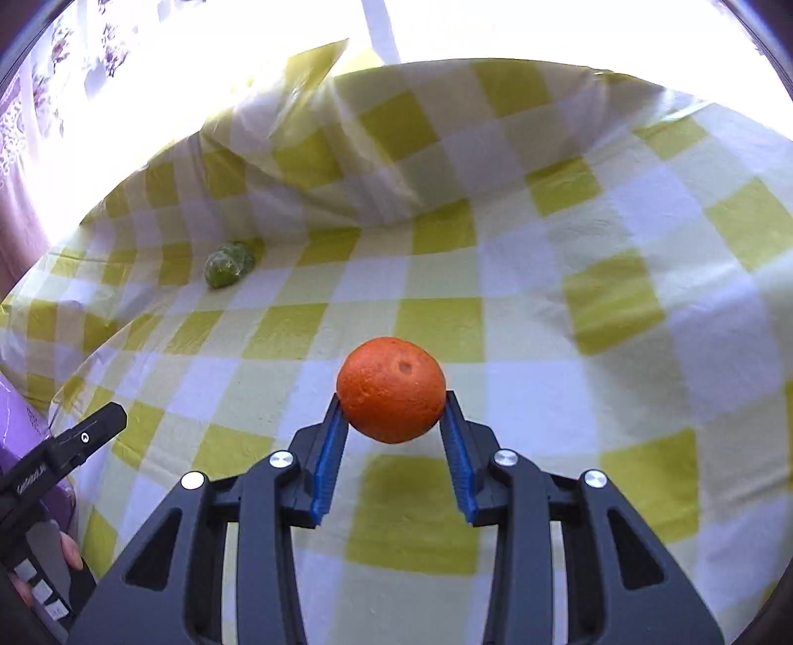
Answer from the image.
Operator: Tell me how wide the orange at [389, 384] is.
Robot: 3.9 centimetres
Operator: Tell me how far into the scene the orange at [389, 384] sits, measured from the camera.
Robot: 10.0 centimetres
